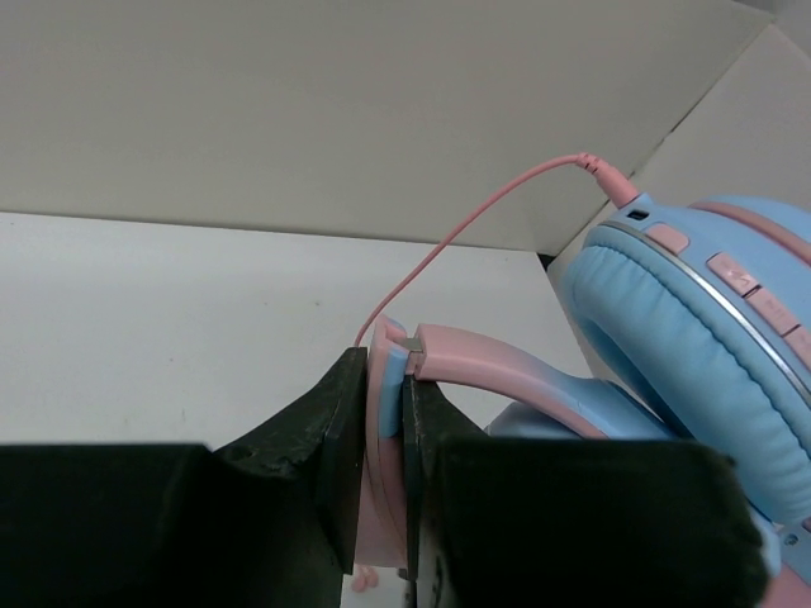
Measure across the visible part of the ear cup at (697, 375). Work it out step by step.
Physical span ~ 2.6 cm
Edge pixels: (661, 413), (742, 329)
Span in pixels = sqrt((742 - 661)**2 + (413 - 329)**2) = 117 px
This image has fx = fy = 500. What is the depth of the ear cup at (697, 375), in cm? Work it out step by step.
Distance from the camera = focal length * physical span / span in pixels = 500 * 2.6 / 117 = 11.1 cm
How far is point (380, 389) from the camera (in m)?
0.12
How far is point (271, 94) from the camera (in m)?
0.62
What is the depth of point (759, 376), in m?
0.10
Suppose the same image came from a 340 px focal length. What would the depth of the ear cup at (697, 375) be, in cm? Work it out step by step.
Distance from the camera = focal length * physical span / span in pixels = 340 * 2.6 / 117 = 7.6 cm
